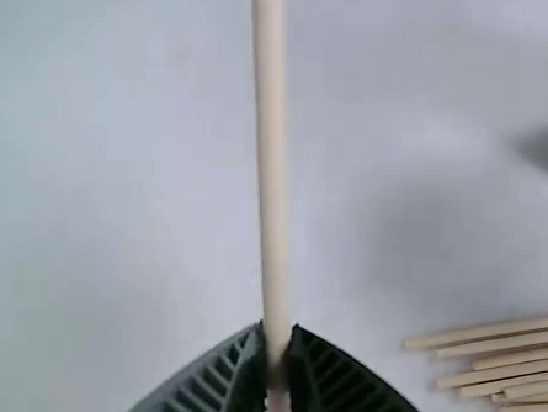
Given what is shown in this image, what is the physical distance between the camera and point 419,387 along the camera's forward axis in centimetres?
26.8

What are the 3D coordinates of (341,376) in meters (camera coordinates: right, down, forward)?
(0.014, 0.034, 0.109)

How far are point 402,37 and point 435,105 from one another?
61mm

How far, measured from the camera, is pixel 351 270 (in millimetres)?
305

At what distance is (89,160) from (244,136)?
4.14 inches

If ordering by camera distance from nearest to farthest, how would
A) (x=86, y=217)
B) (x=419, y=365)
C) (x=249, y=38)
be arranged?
(x=419, y=365) < (x=86, y=217) < (x=249, y=38)

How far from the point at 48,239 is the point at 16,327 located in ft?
0.185

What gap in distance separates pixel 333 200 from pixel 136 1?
0.237 m

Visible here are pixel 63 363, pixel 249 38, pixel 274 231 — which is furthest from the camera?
pixel 249 38

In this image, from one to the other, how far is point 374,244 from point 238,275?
0.262 ft

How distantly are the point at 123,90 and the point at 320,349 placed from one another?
32.4cm

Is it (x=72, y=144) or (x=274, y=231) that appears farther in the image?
(x=72, y=144)

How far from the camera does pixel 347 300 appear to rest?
0.974 feet

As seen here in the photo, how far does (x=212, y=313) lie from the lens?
0.309m

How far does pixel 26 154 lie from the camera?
0.392m

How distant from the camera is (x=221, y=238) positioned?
0.331m

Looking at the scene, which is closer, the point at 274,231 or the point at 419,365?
the point at 274,231

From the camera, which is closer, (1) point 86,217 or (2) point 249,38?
(1) point 86,217

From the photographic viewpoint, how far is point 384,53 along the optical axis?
0.375m

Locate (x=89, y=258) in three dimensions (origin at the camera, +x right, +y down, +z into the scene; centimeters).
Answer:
(-11.1, 3.2, 34.2)

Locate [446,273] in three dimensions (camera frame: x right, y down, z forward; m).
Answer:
(0.093, 0.036, 0.294)

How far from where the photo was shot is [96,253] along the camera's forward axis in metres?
0.343

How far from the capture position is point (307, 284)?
0.306m
